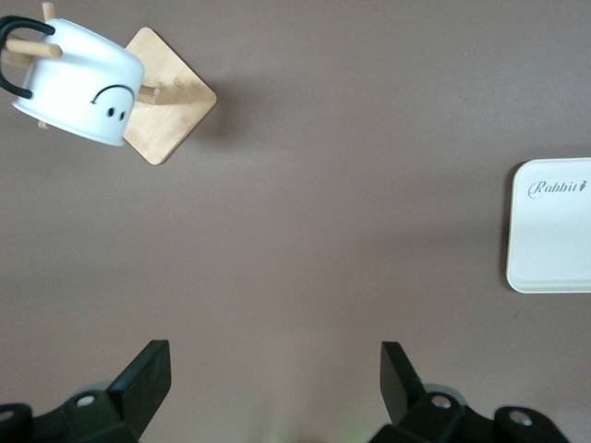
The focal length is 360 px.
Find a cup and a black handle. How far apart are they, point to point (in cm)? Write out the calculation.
Cup: at (83, 91), depth ~ 31.3 cm
Black handle: at (17, 20), depth ~ 28.1 cm
Gap in the image plane ~ 5.4 cm
Depth gap = 31.3 - 28.1 = 3.2 cm
Distance = sqrt(gap in the image plane**2 + depth gap**2) = sqrt(5.4**2 + 3.2**2) = 6.3 cm
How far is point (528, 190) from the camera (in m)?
0.569
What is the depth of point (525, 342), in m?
0.620
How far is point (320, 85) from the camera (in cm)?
56.7
